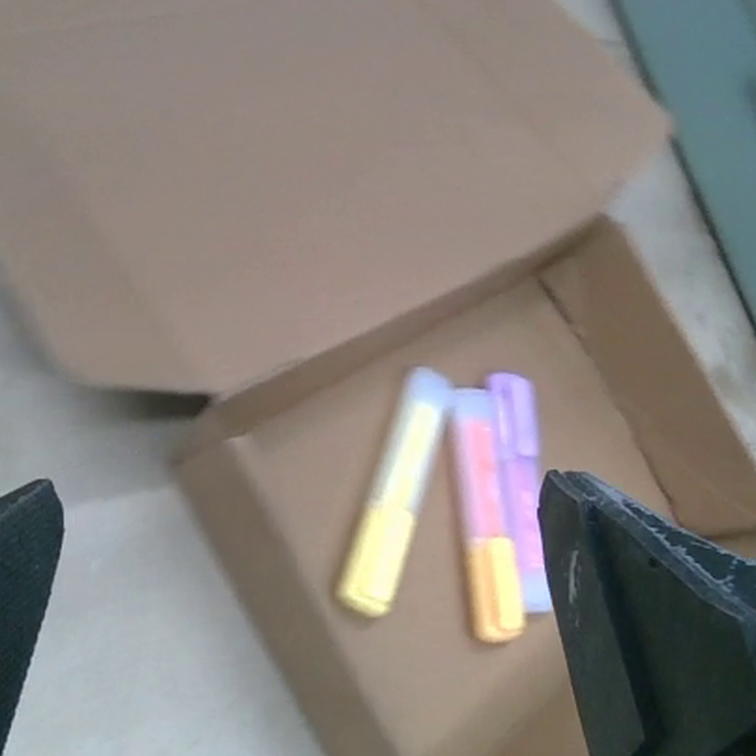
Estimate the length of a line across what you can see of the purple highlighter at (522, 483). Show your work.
Real size ≈ 11.6 cm
Opposite edges: (508, 373), (539, 613)
Size in pixels = √((539 − 508)² + (613 − 373)²) = 242 px
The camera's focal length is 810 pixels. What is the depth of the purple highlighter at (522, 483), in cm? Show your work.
Distance = focal length × real size / size in pixels = 810 × 11.6 / 242 = 38.8 cm
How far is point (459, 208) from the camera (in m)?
0.375
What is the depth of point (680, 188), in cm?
58.2
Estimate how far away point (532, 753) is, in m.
0.339
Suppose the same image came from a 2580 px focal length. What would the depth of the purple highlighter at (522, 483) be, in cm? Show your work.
Distance = focal length × real size / size in pixels = 2580 × 11.6 / 242 = 123.7 cm
